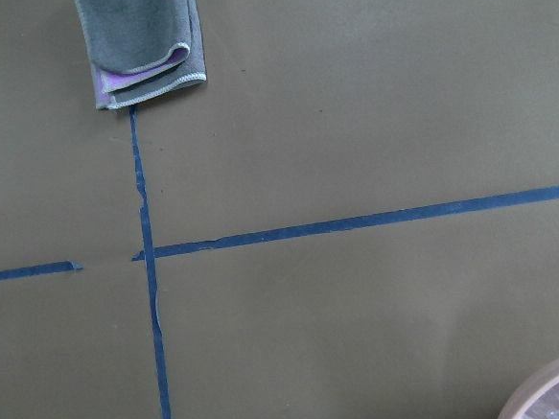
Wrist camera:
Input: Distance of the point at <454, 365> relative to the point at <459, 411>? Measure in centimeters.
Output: 3.6 centimeters
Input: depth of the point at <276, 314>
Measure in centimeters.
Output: 39.6 centimeters
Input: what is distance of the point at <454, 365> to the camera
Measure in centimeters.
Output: 35.8 centimeters
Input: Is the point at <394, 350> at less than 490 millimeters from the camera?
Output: yes
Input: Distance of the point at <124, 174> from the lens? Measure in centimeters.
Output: 43.9 centimeters
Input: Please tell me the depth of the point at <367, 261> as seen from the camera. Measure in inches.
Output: 14.9 inches
